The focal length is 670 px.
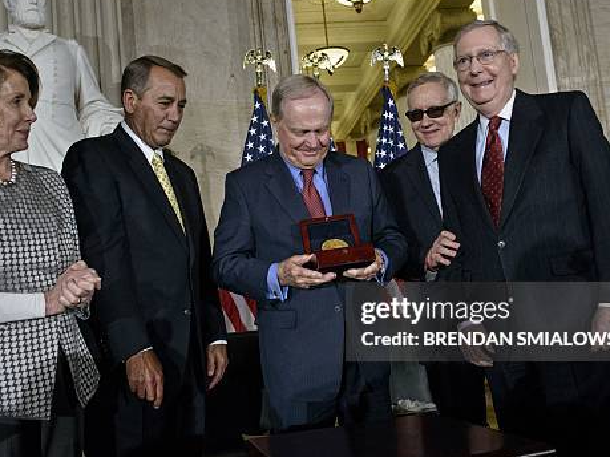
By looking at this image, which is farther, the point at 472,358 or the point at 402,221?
the point at 402,221

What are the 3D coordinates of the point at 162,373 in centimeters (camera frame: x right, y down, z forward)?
(-44, 45, 203)

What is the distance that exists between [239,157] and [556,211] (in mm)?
3220

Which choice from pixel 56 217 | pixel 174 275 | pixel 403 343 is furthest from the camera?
pixel 403 343

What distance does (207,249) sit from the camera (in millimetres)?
2483

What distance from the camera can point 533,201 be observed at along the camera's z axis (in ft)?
7.05

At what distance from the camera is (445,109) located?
10.2 ft

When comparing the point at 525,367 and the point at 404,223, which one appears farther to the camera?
the point at 404,223

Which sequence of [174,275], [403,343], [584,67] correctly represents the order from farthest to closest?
1. [584,67]
2. [403,343]
3. [174,275]

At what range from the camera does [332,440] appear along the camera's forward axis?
1653 mm

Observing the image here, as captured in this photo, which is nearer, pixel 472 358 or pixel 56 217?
pixel 56 217

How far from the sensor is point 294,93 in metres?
2.19

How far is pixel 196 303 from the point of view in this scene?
87.7 inches

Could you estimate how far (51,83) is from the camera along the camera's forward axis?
3475mm

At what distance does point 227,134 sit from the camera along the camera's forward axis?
505 centimetres

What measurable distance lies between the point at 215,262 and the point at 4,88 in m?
0.83

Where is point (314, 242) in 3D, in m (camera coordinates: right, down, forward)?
(0.03, 0.04, 1.99)

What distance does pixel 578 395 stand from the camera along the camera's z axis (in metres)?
2.05

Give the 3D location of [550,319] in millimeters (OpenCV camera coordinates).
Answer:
(761, 282, 2117)

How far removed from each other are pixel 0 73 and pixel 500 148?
156 cm

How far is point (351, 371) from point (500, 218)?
68 centimetres

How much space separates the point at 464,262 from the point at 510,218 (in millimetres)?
249

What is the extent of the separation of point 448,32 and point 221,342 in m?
7.81
